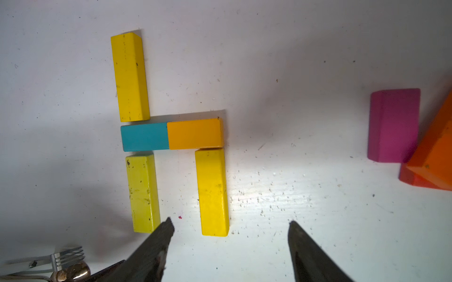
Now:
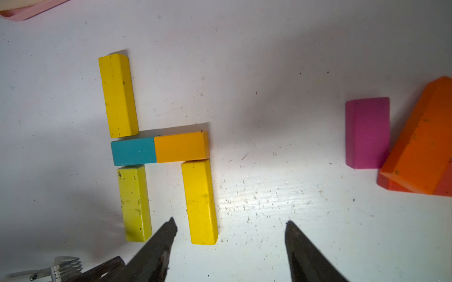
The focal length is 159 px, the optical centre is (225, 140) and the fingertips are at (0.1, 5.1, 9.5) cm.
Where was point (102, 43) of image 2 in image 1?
[114, 21]
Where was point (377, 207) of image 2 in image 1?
[398, 204]
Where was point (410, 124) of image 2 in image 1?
[441, 117]
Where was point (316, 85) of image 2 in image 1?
[340, 75]
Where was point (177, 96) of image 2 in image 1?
[192, 81]
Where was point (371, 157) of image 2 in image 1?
[396, 150]
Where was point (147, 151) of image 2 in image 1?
[158, 137]
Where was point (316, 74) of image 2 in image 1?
[340, 63]
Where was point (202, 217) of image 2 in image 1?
[214, 207]
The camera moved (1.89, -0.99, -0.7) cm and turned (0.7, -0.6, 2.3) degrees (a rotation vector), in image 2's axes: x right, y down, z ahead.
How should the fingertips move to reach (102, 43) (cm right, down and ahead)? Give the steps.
Match in image 1: (114, 21)
Lens distortion: small, but non-square pixels can throw off triangulation
Depth by eye ≈ 19.7 cm
Right of the camera ≈ -15.4 cm
Down from the camera ≈ -11.3 cm
From the fingertips = (right, down, depth) - fingertips = (-15.4, -11.3, 19.7) - (0.1, 5.1, 9.5) = (-15.5, -16.4, 10.2) cm
Between the fingers? no
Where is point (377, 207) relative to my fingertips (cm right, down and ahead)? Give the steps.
Match in image 1: (398, 204)
Lens distortion: small
Corrected for the turn = (398, 204) rotated by (-0.7, 0.6, -2.3) degrees = (405, 200)
Shift in x = 405 - 377 = 28 px
Pixels from centre = 405 - 225 = 180 px
Depth = (focal length * move right - pixels from centre * move ahead) / shift = (159 * 1.89 - 180 * (-0.7)) / 28 = (300.51 - (-126)) / 28 = 426.51 / 28 = 15.2 cm
Right of the camera ≈ 14.6 cm
Down from the camera ≈ 6.1 cm
From the fingertips = (right, down, depth) - fingertips = (14.6, 6.1, 15.2) - (0.1, 5.1, 9.5) = (14.5, 1.0, 5.7) cm
Between the fingers? no
